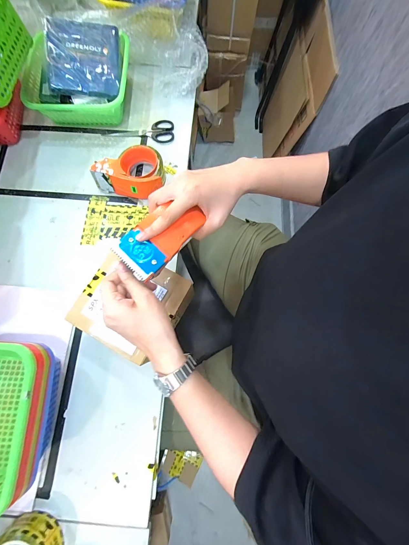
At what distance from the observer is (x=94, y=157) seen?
23.54 inches

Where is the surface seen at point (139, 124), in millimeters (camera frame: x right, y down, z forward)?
(-158, -359, 611)

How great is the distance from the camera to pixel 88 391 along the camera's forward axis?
0.481 meters

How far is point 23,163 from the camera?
59.8 cm

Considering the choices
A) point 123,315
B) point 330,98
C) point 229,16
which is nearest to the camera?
point 123,315

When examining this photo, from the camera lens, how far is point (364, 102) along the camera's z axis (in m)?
0.687

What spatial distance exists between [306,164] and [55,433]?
61.8 centimetres

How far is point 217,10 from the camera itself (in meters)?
1.038

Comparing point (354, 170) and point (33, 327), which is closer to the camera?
point (354, 170)

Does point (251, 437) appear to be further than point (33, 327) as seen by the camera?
No

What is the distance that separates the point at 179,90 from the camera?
24.50 inches

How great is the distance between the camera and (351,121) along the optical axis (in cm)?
73.1

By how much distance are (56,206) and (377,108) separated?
806 mm

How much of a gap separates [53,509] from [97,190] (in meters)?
0.615

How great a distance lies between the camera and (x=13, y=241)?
550 millimetres

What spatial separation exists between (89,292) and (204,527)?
1.273 metres

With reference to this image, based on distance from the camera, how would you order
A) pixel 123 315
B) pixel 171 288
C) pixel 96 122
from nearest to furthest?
pixel 123 315
pixel 171 288
pixel 96 122

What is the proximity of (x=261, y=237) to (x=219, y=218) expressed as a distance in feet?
0.862

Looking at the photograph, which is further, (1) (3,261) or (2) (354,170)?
(1) (3,261)

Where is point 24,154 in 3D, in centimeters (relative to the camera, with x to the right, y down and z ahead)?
(-43.1, -28.2, 60.3)

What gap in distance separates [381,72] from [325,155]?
0.514 metres

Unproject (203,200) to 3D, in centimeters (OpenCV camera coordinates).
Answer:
(-0.1, -8.9, 30.9)

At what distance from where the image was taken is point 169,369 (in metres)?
0.282
